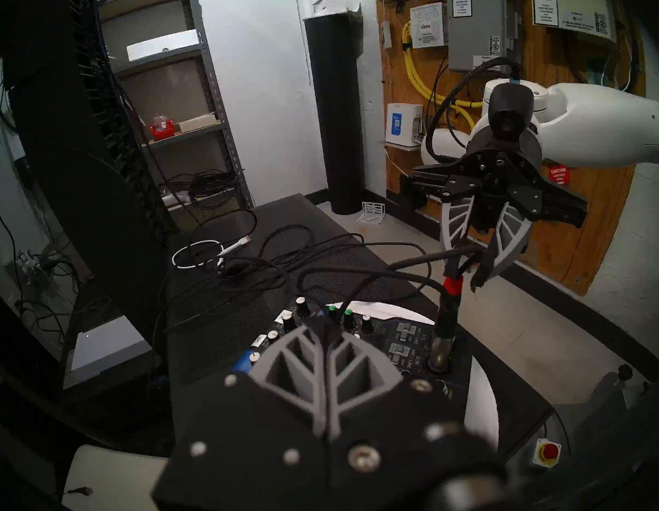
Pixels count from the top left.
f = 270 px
pixel 551,380 camera distance (centimetres): 79.8
pixel 503,310 camera distance (centimetres): 107.8
pixel 197,40 camera distance (centimetres): 106.0
